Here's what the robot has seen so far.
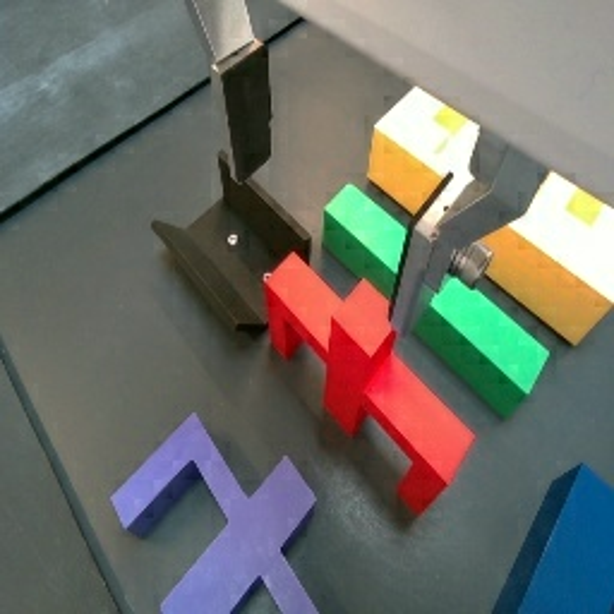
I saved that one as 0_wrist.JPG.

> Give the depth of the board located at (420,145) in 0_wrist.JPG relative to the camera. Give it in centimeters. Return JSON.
{"result_cm": 35.6}
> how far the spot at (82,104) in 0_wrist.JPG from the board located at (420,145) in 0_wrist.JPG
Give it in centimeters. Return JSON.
{"result_cm": 39.9}
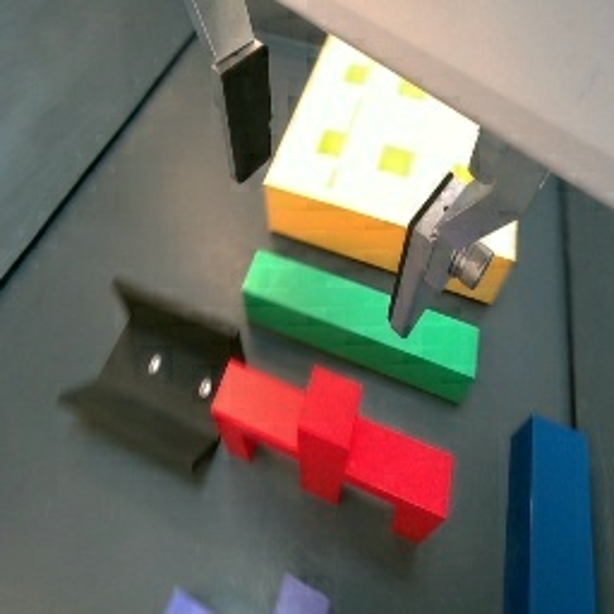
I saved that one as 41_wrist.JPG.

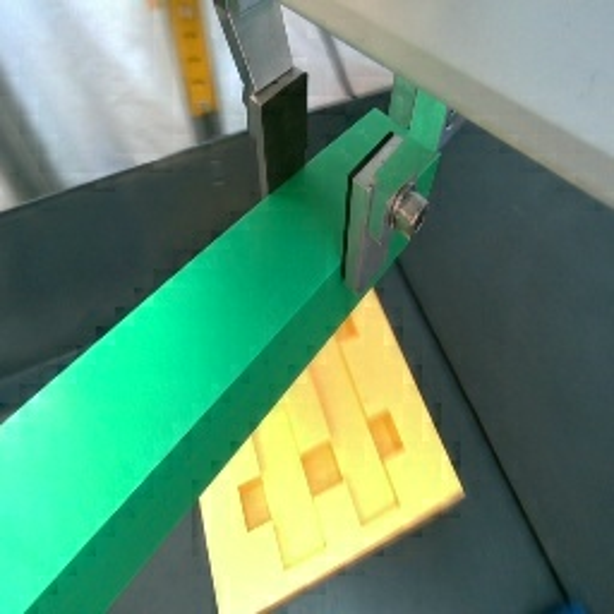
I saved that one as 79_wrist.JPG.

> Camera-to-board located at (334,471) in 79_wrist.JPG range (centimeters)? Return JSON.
{"result_cm": 35.8}
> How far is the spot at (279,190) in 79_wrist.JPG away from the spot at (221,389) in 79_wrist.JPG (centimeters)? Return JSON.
{"result_cm": 7.5}
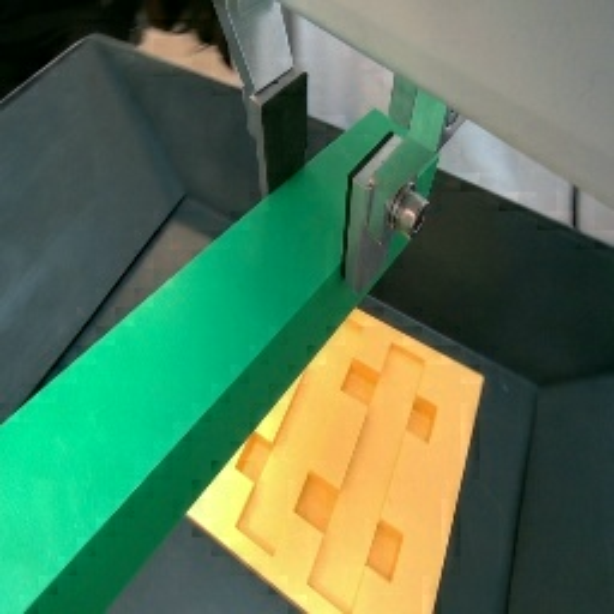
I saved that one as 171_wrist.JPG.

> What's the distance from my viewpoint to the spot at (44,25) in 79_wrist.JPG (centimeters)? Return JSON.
{"result_cm": 45.3}
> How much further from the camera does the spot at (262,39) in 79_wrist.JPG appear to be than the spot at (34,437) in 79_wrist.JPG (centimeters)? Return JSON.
{"result_cm": 2.6}
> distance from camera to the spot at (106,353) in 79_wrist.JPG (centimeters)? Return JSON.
{"result_cm": 12.0}
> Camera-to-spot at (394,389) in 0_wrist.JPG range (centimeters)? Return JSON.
{"result_cm": 23.6}
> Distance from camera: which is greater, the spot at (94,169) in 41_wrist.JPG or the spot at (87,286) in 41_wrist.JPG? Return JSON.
{"result": "spot at (94,169) in 41_wrist.JPG"}
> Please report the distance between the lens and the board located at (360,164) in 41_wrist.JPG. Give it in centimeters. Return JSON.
{"result_cm": 37.1}
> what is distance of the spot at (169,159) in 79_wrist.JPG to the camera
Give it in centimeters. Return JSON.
{"result_cm": 39.5}
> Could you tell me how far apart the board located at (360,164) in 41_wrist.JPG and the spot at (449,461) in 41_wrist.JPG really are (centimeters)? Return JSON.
{"result_cm": 22.9}
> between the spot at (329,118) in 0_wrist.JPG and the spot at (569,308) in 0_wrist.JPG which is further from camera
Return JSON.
{"result": "spot at (329,118) in 0_wrist.JPG"}
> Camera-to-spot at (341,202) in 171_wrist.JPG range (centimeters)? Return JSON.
{"result_cm": 14.3}
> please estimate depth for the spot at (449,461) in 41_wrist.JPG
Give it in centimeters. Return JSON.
{"result_cm": 23.3}
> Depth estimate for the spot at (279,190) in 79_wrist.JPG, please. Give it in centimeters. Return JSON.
{"result_cm": 16.2}
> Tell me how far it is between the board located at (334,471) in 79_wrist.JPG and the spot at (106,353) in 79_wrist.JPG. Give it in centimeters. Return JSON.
{"result_cm": 27.8}
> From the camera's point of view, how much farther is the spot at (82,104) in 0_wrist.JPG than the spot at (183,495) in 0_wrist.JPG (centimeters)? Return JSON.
{"result_cm": 18.0}
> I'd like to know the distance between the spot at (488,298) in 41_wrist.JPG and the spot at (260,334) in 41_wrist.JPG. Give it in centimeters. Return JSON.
{"result_cm": 21.7}
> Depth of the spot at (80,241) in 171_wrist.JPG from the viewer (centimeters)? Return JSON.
{"result_cm": 49.4}
